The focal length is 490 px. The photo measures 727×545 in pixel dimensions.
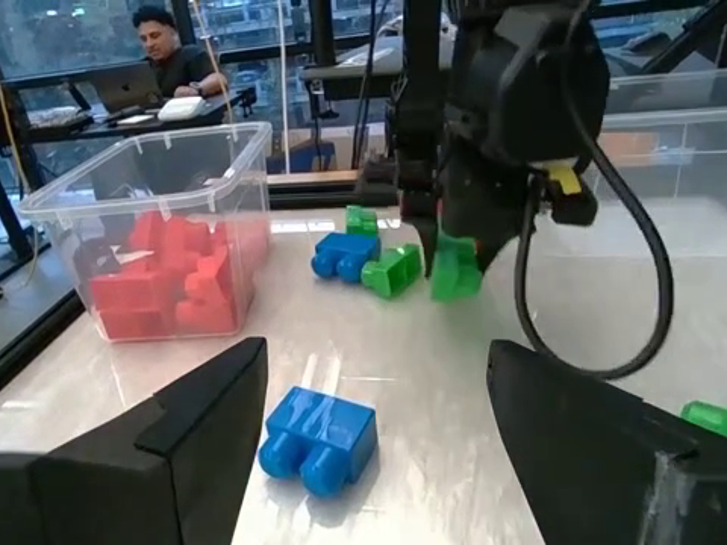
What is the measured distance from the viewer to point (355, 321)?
0.47m

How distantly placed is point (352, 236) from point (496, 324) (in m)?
0.19

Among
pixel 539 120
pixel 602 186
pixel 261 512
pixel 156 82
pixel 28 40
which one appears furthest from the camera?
pixel 28 40

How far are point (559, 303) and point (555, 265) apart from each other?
0.233ft

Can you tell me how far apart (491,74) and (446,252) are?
182 mm

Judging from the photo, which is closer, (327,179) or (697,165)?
(697,165)

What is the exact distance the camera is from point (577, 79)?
257mm

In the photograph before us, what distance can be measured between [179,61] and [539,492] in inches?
98.33

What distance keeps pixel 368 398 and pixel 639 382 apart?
19.9cm

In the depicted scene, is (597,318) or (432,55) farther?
(432,55)

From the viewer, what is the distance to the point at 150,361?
1.424ft

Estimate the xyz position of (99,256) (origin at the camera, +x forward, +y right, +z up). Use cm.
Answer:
(40.3, -22.8, 1.4)

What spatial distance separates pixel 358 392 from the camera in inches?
15.10

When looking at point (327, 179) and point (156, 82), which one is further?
point (156, 82)

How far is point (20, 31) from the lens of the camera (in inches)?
118.30

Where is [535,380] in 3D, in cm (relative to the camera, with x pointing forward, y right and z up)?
(8.6, 2.9, -1.9)

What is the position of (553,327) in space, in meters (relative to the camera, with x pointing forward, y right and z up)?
(0.438, 0.163, -0.048)

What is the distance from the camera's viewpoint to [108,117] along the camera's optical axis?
6.675ft

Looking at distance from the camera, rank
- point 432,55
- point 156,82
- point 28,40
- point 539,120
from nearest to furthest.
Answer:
point 539,120, point 432,55, point 156,82, point 28,40

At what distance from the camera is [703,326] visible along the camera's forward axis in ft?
1.40

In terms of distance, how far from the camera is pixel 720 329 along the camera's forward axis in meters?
0.42

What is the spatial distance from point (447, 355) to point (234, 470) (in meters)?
0.35

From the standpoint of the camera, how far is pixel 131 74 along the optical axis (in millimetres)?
2055
